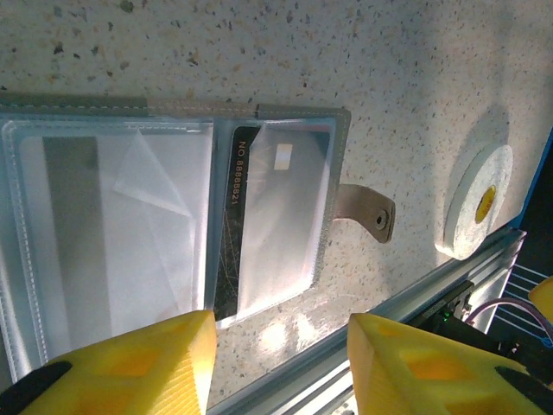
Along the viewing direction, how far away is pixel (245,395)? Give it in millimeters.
203 mm
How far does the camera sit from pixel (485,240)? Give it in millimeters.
460 mm
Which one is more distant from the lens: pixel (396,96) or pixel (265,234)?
pixel (396,96)
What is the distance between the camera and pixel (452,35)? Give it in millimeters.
213 mm
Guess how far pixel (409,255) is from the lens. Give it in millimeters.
286 mm
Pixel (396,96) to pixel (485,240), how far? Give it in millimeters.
359 mm
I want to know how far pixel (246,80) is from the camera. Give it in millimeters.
130 mm
